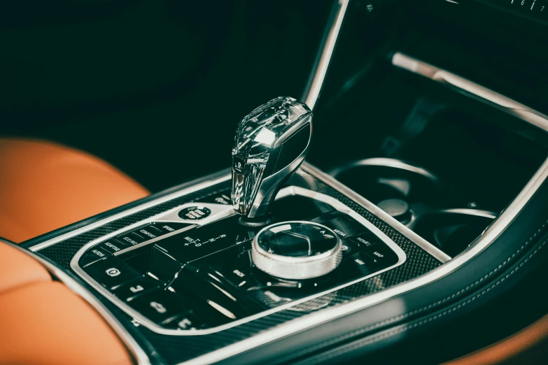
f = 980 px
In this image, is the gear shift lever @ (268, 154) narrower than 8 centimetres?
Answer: yes
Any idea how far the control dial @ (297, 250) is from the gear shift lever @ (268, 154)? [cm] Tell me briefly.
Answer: Roughly 7.1 centimetres in a straight line.
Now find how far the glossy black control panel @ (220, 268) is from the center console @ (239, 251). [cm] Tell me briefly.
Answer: About 2.3 centimetres, straight-line.
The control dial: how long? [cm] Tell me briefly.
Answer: Estimated 5.6 centimetres.
